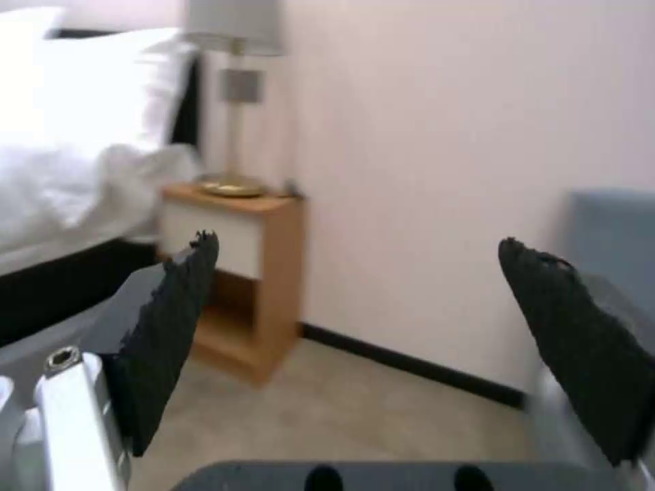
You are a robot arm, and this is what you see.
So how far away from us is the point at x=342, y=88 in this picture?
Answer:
It's 1168 millimetres away.
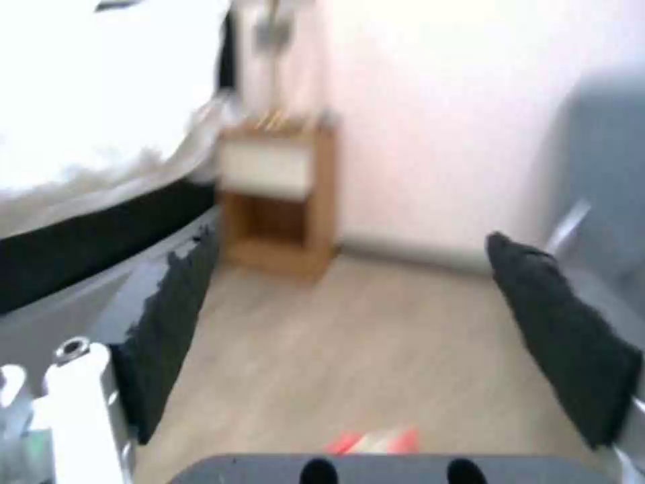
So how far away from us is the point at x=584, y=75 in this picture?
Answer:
It's 1097 millimetres away.
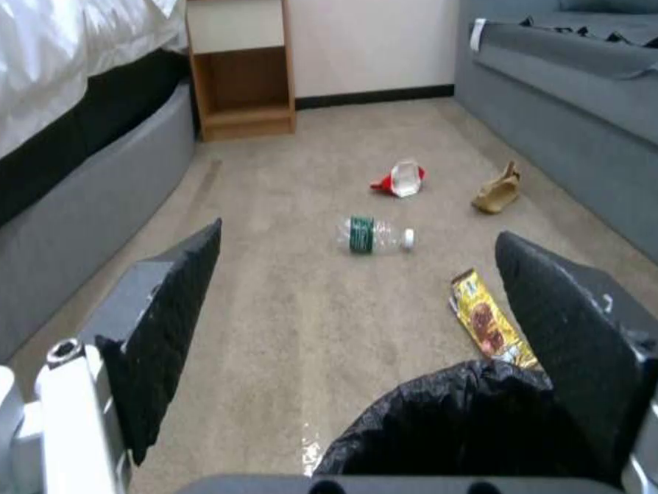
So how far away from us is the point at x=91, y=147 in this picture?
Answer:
It's 857 millimetres away.
